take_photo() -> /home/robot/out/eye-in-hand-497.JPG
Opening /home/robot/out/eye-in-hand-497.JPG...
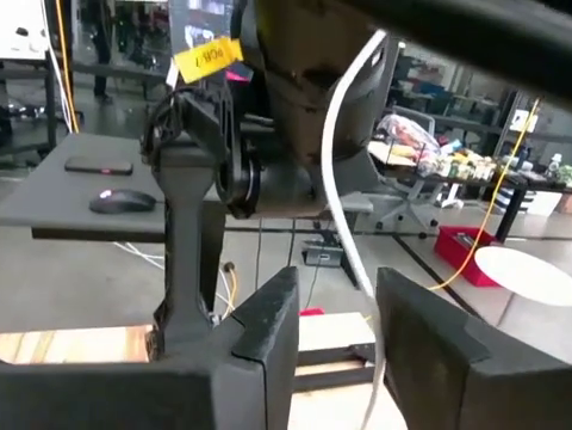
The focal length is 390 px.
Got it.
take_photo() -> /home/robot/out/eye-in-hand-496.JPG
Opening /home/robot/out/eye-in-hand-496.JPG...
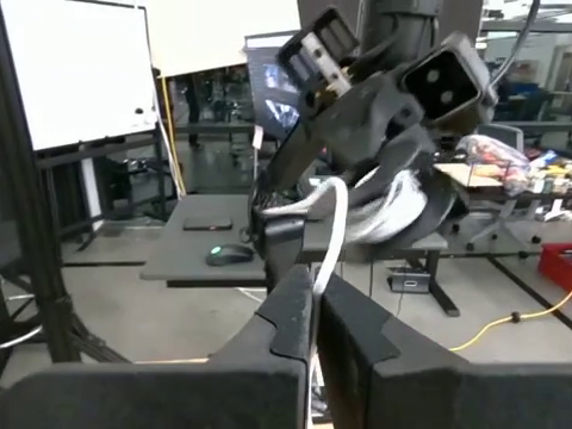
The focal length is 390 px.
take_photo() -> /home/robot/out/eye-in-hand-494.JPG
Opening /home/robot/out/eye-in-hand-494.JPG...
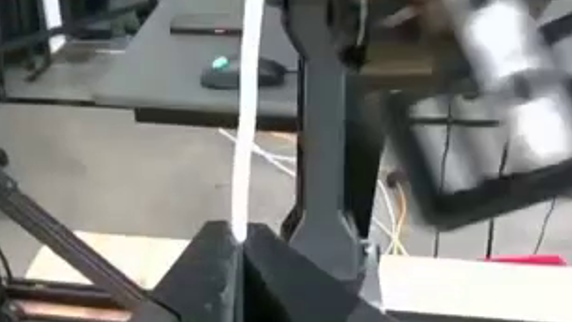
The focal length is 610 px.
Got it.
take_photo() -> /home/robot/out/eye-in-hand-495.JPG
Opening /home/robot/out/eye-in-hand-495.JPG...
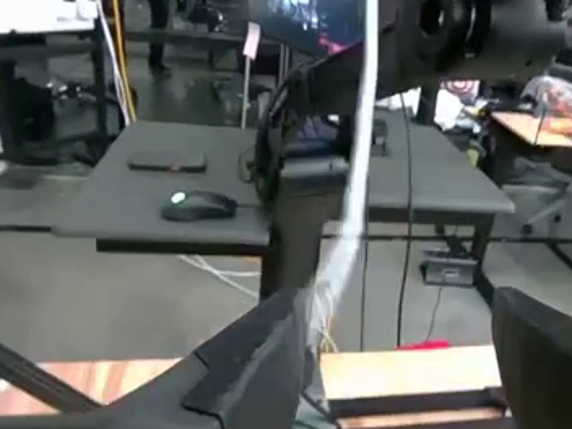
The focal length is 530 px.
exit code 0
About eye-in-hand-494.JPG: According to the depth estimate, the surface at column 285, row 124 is 3 ft from the camera.
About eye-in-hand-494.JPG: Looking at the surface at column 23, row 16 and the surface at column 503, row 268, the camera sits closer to the surface at column 503, row 268.
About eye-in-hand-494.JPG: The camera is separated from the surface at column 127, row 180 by 7 ft.
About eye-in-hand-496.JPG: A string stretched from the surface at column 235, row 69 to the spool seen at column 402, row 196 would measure 12 ft.
